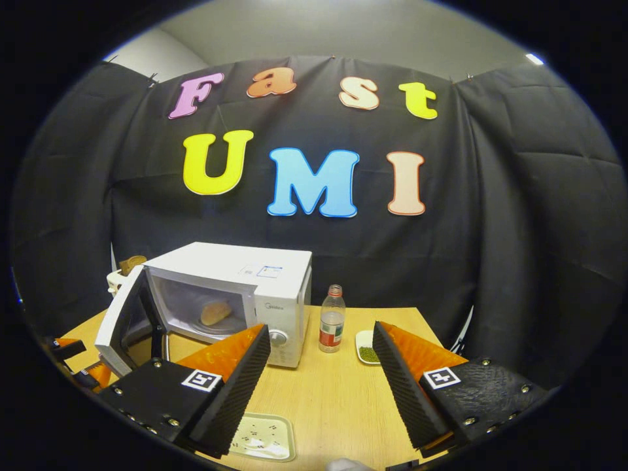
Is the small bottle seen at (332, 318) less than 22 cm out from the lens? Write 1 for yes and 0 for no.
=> 0
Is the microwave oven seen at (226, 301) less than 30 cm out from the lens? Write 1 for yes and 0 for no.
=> 0
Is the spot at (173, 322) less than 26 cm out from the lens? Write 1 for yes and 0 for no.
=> 0
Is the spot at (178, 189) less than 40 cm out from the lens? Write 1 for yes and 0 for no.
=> 0
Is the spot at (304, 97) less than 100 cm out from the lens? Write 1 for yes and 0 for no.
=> 1
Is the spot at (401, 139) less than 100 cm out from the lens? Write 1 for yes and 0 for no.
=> 1
